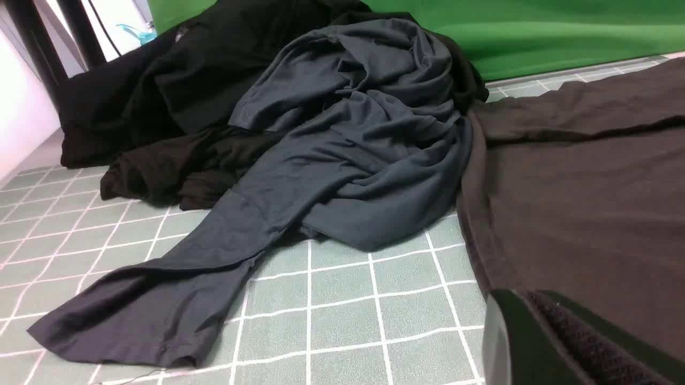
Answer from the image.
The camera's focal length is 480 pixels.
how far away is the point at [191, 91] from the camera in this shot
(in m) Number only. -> 0.518
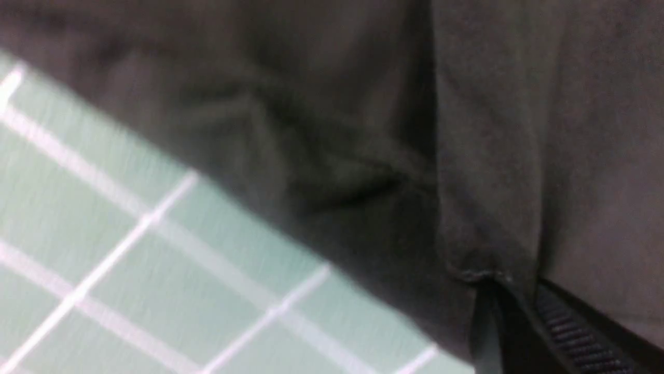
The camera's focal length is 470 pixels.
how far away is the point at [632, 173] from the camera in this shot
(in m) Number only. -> 0.129
